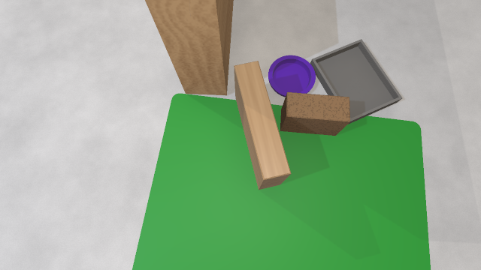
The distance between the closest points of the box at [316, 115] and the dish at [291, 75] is 1.2 centimeters.
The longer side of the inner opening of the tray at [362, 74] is 7.5 centimeters.
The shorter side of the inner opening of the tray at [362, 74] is 5.8 centimeters.
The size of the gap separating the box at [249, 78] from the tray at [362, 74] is 7.2 centimeters.
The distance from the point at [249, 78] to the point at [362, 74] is 14.8 centimeters.
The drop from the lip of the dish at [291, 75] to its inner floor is 0.6 centimeters.
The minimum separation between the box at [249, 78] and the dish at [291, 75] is 1.8 centimeters.
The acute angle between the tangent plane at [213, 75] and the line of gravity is 0°.
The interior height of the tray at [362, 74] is 0.9 centimeters.
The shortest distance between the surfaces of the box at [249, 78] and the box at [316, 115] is 1.5 centimeters.
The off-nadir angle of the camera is 18°.
